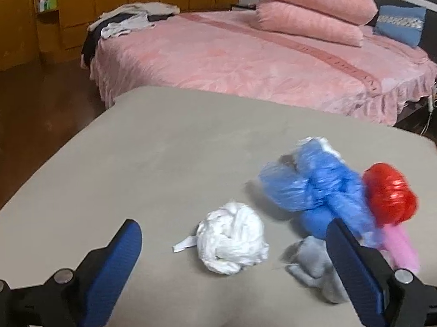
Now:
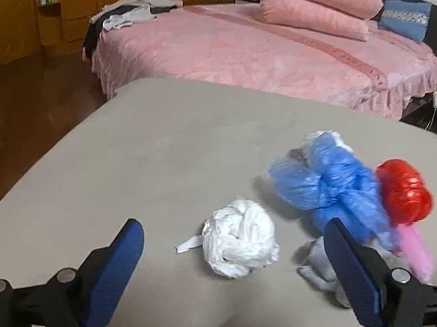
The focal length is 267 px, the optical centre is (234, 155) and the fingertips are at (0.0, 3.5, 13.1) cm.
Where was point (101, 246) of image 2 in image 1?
[99, 246]
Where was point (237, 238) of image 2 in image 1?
[229, 237]
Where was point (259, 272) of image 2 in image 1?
[251, 269]
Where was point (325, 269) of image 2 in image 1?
[312, 267]
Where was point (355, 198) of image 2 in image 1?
[340, 200]
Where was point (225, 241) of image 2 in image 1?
[217, 240]
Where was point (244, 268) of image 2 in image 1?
[235, 265]
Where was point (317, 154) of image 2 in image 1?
[304, 159]
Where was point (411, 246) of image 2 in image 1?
[397, 246]
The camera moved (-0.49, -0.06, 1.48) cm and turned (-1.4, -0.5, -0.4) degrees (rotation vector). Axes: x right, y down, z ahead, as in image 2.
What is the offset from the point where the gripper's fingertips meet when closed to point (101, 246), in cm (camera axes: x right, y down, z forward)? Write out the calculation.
Same point in image 1: (99, 246)
Lens distortion: too large to triangulate
Depth: about 19.0 cm
Right of the camera: about -10.9 cm
Down from the camera: about 7.5 cm
From the fingertips = (right, down, depth) - fingertips = (-10.9, 7.5, 19.0) - (0.0, 3.5, 13.1) = (-10.9, 4.0, 5.9) cm
Would the fingertips close on that exact spot? no
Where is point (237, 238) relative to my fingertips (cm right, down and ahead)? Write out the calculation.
Same point in image 1: (229, 237)
Lens distortion: small
With the camera's turn undone = (229, 237) rotated by (1.4, 0.5, 0.4) degrees = (231, 230)
Shift in y = 230 - 238 = -8 px, too small to triangulate
Depth: about 17.3 cm
Right of the camera: about 0.2 cm
Down from the camera: about 5.6 cm
From the fingertips = (right, down, depth) - fingertips = (0.2, 5.6, 17.3) - (0.0, 3.5, 13.1) = (0.2, 2.1, 4.2) cm
Would the fingertips close on that exact spot? no
